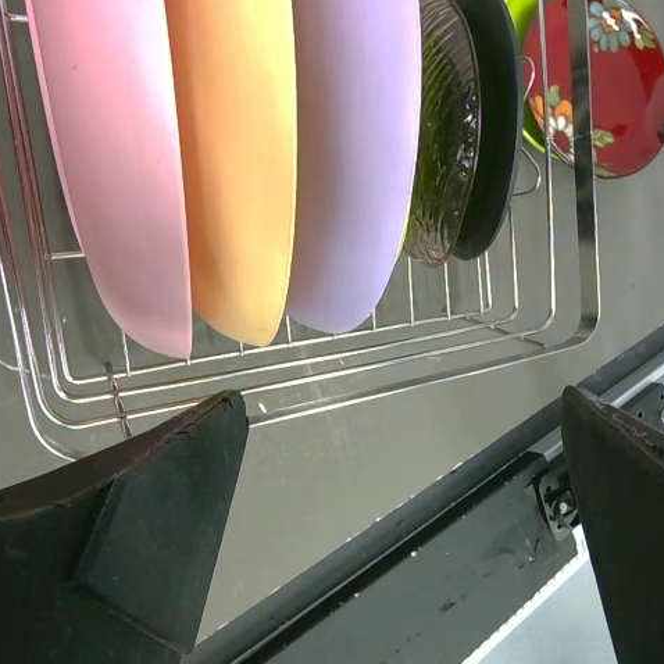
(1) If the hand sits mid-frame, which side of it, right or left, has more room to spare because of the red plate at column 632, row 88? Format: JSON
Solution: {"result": "left"}
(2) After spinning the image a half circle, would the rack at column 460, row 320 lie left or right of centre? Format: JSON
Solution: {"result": "left"}
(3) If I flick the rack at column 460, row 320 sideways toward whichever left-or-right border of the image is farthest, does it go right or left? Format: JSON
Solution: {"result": "left"}
